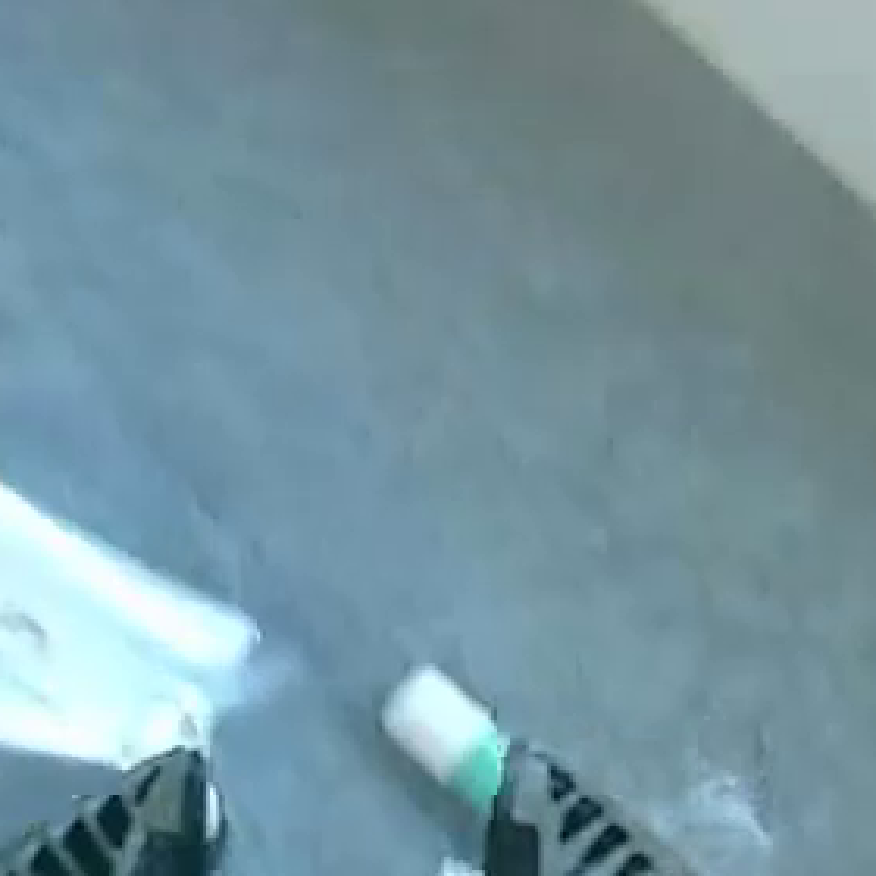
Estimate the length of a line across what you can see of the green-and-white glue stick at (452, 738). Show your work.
Physical span ≈ 2.0 cm
Edge pixels: (426, 771), (480, 705)
Span in pixels = √((480 − 426)² + (771 − 705)²) = 85 px
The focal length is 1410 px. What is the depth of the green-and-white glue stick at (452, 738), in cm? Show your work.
Distance from the camera = focal length × physical span ÷ span in pixels = 1410 × 2.0 ÷ 85 = 33.2 cm
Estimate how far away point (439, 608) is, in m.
0.38
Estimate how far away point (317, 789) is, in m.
0.34
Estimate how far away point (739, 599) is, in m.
0.40
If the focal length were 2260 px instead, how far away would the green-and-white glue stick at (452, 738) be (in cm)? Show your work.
Distance from the camera = focal length × physical span ÷ span in pixels = 2260 × 2.0 ÷ 85 = 53.2 cm
